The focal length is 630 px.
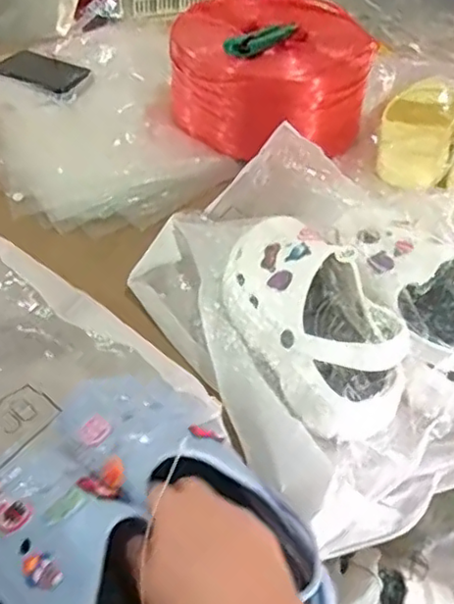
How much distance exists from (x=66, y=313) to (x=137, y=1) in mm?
1948

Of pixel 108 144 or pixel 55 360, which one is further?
pixel 108 144

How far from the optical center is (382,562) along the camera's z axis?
646mm

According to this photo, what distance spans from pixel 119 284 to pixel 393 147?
0.368 m

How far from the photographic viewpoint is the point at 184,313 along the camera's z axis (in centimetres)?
68.1

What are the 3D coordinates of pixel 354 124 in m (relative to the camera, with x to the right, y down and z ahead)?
(0.175, -0.244, 0.868)

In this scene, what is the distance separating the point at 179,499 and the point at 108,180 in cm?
46.8

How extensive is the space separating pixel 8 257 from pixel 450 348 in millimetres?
408

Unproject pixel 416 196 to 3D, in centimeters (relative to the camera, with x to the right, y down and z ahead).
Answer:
(19.7, -11.0, 66.2)

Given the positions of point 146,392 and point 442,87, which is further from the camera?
point 442,87

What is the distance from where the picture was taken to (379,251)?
0.617 m

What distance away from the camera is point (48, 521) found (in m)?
0.399

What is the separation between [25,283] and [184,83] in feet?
1.338

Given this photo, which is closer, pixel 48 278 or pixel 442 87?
pixel 48 278

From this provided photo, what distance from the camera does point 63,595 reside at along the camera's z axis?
0.365 meters

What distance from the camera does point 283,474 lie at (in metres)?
0.532

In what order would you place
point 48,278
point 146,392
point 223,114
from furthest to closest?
point 223,114
point 48,278
point 146,392

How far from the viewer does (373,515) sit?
1.728 ft

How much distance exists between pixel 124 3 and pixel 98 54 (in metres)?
1.451

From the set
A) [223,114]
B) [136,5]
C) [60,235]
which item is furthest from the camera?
[136,5]

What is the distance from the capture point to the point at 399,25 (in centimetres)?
262.1

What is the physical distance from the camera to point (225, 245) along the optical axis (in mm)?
653

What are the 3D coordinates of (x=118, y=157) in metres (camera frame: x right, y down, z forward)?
(-0.133, -0.176, 0.766)
